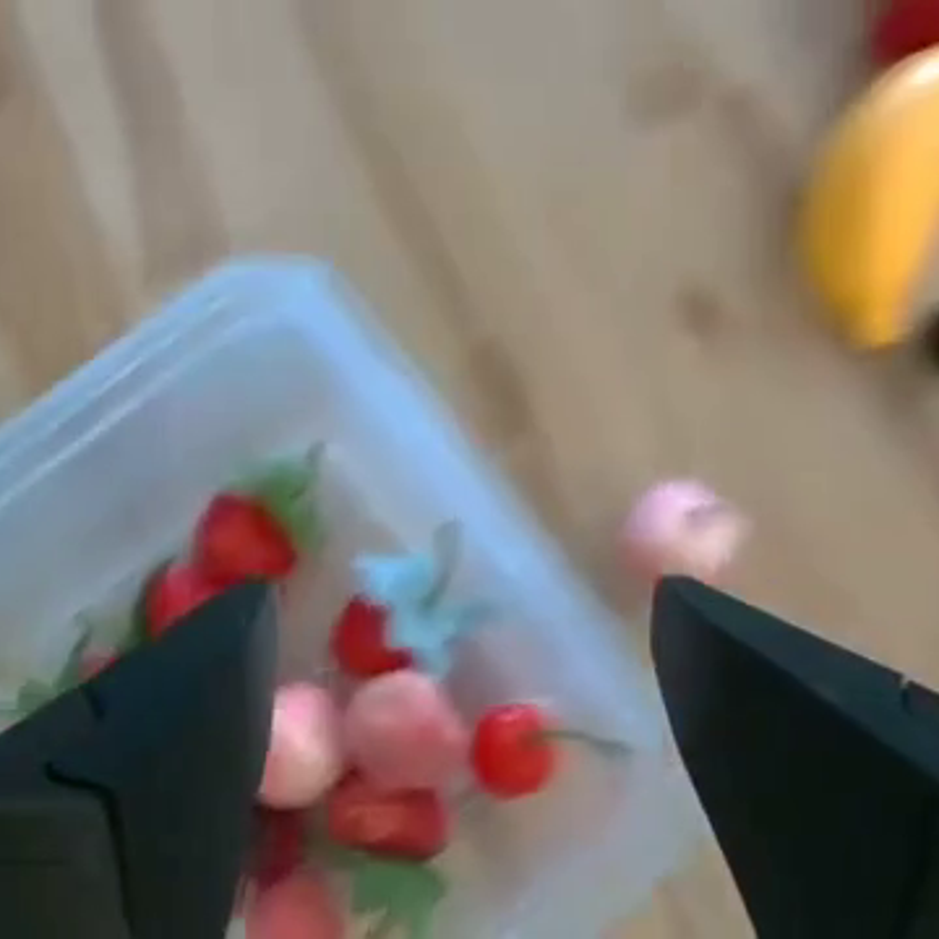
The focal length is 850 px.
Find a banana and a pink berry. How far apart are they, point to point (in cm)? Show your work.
Banana: pixel (937, 113), depth ≈ 23.7 cm
Pink berry: pixel (687, 530), depth ≈ 22.7 cm
Gap across the image ≈ 13.9 cm
Depth gap = 23.7 - 22.7 = 1.0 cm
Total distance = √(gap across the image² + depth gap²) = √(13.9² + 1.0²) = 13.9 cm
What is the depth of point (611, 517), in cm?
25.4
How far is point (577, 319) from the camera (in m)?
0.27
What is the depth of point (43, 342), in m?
0.29
